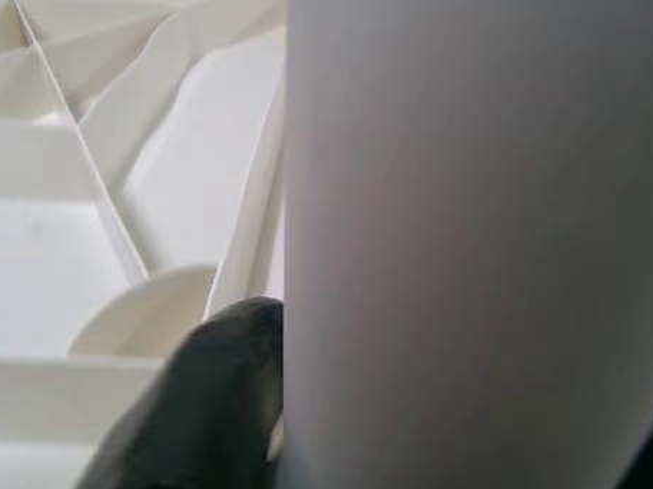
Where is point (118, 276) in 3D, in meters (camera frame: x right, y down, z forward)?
(-0.068, 0.011, 0.192)

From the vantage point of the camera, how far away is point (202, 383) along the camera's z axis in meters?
0.063

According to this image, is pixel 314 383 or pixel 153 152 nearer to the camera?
pixel 314 383

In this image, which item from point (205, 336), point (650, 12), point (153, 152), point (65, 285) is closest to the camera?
point (650, 12)

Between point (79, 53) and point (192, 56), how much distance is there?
61 mm

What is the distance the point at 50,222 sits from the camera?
0.218 m

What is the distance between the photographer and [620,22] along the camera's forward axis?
0.131 ft

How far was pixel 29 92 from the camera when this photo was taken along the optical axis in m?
0.272

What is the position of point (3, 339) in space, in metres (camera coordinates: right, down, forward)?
(-0.091, 0.027, 0.167)

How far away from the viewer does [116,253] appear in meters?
0.199

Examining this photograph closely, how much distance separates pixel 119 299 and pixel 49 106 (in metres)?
0.168

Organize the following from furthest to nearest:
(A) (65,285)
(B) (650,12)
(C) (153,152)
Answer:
(C) (153,152) → (A) (65,285) → (B) (650,12)

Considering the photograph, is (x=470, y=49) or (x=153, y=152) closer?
(x=470, y=49)

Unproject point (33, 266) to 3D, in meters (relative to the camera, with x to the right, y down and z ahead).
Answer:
(-0.098, 0.008, 0.199)

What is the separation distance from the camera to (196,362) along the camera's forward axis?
66 mm

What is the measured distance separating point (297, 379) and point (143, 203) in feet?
0.574

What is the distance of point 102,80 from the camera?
296 mm

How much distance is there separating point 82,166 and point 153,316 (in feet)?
0.362

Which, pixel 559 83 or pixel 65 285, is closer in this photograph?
pixel 559 83

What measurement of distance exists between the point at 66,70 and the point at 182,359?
269mm

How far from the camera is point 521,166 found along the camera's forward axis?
0.151 ft

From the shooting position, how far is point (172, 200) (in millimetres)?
223

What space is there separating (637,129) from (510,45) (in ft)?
0.039
